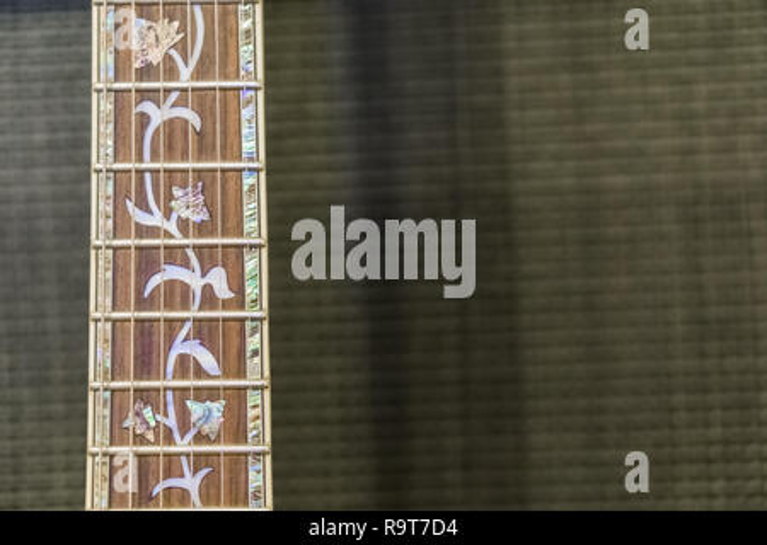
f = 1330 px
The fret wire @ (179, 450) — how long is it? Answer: Based on the photo, the length of the fret wire @ (179, 450) is estimated at 53mm.
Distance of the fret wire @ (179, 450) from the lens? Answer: The fret wire @ (179, 450) is at a depth of 395mm.
